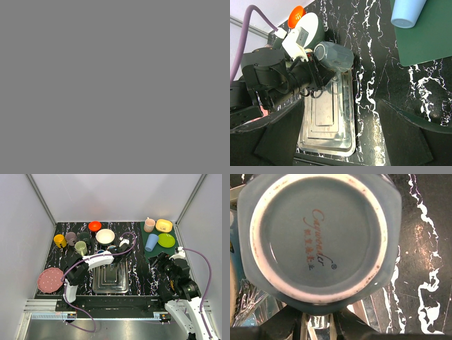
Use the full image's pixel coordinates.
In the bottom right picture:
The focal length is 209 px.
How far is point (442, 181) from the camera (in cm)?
19.1
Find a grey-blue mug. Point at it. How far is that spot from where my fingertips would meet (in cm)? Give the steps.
Where the fingertips would meet: pixel (320, 295), depth ≈ 14.9 cm
Grey-blue mug: pixel (320, 226), depth ≈ 7.2 cm
Ahead = object depth - fingertip depth = 7.2 - 14.9 = -7.7 cm
Right of the fingertips ≈ 0.1 cm
Down from the fingertips ≈ -3.4 cm
Distance = √(ahead² + right² + down²) = √((-7.7)² + 0.1² + (-3.4)²) = 8.4 cm
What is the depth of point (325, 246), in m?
0.07
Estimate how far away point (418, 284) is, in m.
0.20
